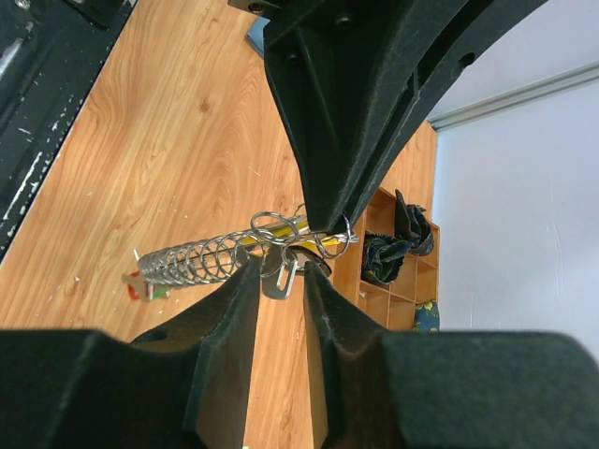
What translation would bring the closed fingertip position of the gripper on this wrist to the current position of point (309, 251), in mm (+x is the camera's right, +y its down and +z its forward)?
(12, -7, 14)

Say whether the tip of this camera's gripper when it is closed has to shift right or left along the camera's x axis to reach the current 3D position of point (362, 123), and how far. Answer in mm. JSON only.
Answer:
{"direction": "right", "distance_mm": 29}

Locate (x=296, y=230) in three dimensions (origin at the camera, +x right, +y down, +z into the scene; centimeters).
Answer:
(0.0, 0.4, 16.1)

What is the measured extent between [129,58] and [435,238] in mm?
635

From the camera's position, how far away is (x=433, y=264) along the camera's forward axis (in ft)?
2.432

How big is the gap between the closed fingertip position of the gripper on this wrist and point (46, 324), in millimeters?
278

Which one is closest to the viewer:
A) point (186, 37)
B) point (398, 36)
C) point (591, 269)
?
point (398, 36)

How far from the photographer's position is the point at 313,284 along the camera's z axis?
0.376 feet

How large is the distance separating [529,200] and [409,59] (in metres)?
0.769

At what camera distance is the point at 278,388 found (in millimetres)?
480

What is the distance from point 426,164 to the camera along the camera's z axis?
0.878 metres

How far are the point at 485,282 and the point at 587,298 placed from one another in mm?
166

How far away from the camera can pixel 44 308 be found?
0.315m

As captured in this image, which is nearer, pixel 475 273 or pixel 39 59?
pixel 39 59

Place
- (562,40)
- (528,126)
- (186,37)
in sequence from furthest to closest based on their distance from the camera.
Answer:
(528,126)
(562,40)
(186,37)

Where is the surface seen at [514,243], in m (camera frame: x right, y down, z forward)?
(0.437, 0.044, 0.726)

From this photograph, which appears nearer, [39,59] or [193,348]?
[193,348]

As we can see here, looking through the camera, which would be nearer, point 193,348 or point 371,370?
point 371,370

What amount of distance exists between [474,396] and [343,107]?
0.116 meters

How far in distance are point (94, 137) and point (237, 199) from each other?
177mm

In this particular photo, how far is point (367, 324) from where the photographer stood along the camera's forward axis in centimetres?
8.3

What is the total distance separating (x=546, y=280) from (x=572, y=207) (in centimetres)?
14.9

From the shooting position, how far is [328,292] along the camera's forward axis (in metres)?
0.106

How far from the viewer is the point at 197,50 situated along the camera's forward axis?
1.512 feet

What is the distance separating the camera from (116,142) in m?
0.377

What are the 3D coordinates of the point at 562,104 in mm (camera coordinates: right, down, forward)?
(568, -252, 770)

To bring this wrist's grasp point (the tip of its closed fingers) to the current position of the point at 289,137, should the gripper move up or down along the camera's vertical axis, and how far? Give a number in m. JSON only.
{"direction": "up", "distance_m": 0.055}
